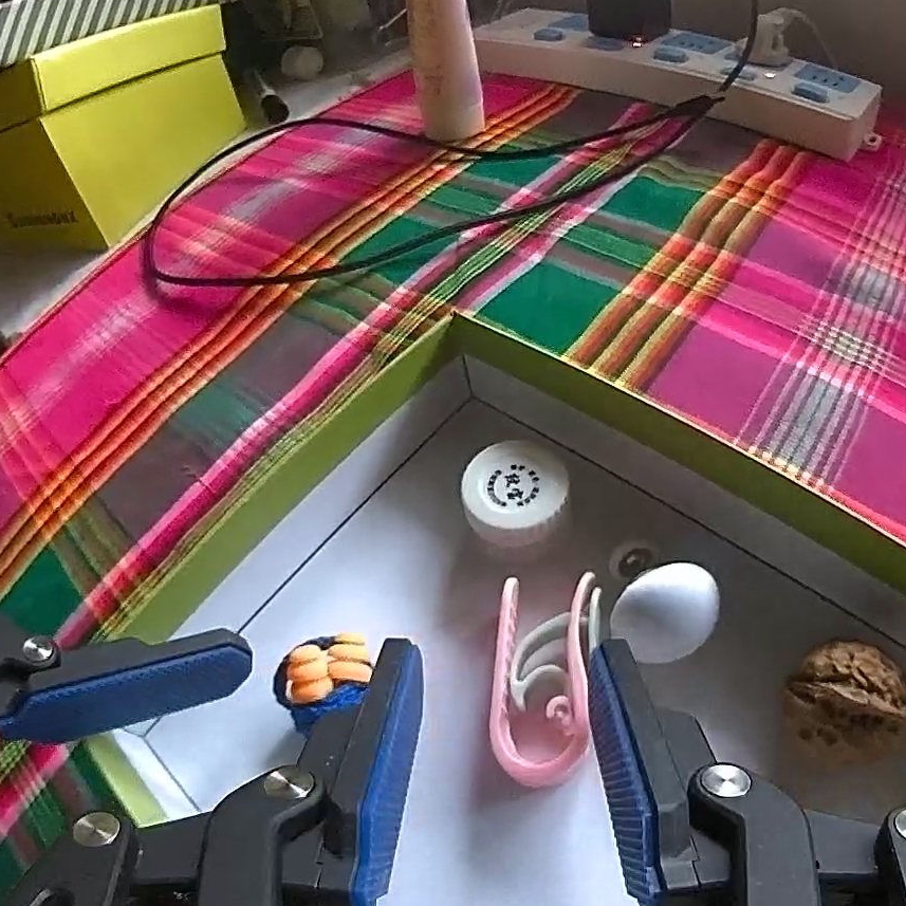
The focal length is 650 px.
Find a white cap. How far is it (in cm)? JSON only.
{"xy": [512, 485], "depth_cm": 15.9}
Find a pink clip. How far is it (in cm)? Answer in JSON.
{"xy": [535, 747], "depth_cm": 13.8}
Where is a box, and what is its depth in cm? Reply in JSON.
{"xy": [66, 151], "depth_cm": 25.4}
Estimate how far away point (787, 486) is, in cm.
13.4
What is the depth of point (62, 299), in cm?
28.5
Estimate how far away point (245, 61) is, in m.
0.397
